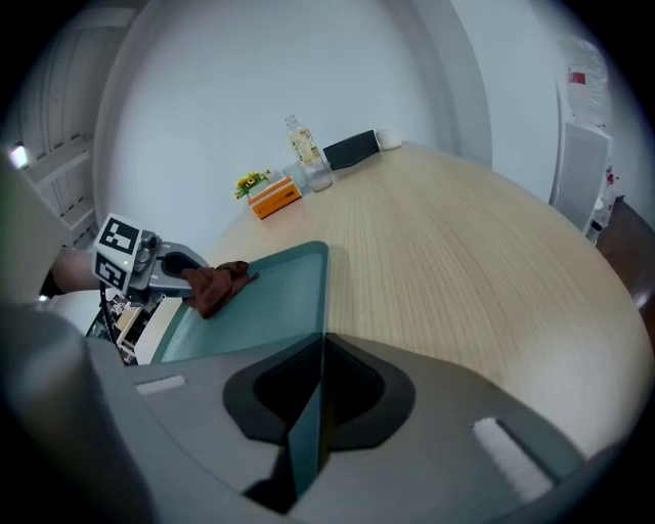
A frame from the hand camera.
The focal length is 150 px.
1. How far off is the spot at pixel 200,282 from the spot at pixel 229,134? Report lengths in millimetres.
986
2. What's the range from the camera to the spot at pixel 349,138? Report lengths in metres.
0.514
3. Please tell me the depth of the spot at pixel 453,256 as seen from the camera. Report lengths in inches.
4.6
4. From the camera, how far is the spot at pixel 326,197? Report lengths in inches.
14.6
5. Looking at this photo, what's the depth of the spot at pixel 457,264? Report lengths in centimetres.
11.0
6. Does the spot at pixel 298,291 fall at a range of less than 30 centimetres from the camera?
Yes.
